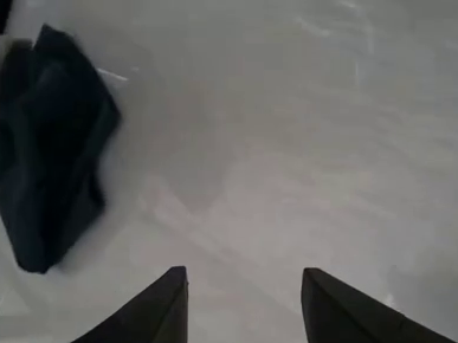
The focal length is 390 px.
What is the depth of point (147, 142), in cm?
30.5
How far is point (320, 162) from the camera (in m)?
0.215
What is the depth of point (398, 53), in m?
0.194
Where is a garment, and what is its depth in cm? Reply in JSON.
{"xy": [56, 122], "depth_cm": 34.6}
